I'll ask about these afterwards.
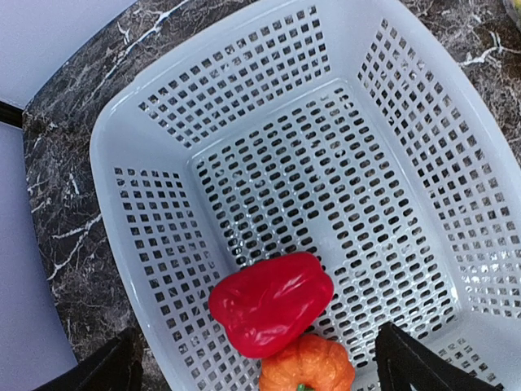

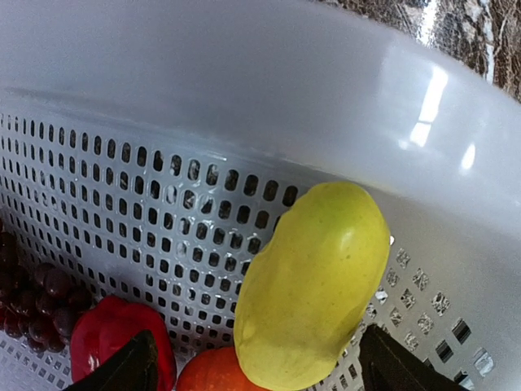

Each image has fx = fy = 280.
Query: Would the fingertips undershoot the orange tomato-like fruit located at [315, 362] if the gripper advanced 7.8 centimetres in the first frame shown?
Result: No
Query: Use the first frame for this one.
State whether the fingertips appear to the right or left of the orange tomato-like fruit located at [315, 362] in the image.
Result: Left
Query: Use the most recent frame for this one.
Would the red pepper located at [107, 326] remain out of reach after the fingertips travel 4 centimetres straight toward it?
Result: Yes
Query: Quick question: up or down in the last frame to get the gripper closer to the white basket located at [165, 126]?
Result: Up
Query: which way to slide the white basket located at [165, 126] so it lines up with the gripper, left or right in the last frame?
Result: Right
